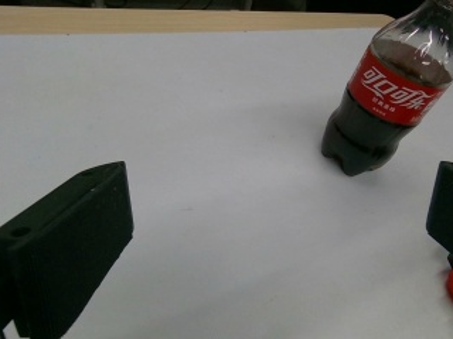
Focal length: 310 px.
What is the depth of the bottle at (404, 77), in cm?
21.3
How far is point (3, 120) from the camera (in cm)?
21.6
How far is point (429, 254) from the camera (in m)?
0.233
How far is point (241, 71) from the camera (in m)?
0.328
